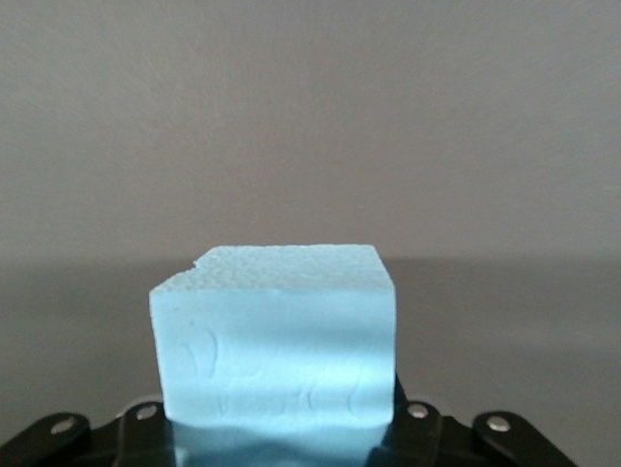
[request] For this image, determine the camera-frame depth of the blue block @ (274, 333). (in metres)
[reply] 0.10 metres
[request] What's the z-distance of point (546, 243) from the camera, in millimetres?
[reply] 232 millimetres
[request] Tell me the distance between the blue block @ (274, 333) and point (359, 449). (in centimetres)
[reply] 4 centimetres
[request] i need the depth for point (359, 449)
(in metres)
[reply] 0.11 metres
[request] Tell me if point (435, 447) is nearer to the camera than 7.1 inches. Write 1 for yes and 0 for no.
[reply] 1
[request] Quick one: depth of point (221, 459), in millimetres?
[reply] 111 millimetres
